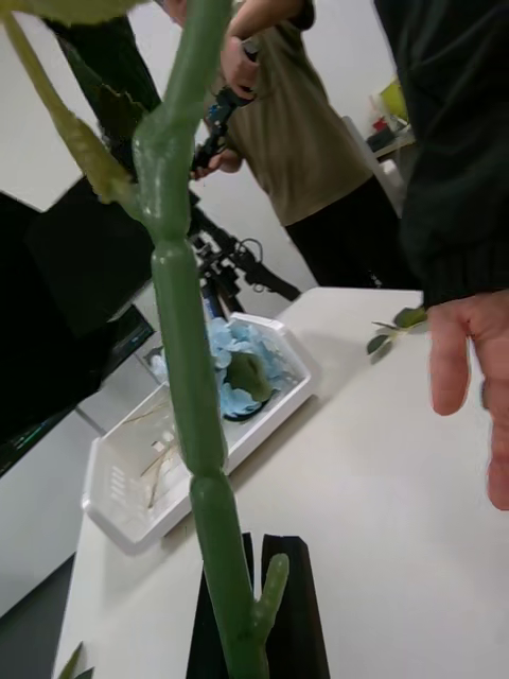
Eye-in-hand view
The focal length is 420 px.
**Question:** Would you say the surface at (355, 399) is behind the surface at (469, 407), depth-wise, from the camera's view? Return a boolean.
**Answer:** true

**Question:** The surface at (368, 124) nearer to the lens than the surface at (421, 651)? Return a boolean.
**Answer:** false

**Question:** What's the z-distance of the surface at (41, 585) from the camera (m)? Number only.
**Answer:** 2.38

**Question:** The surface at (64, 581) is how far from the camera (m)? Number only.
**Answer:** 2.23

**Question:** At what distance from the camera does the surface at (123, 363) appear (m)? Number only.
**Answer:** 2.30

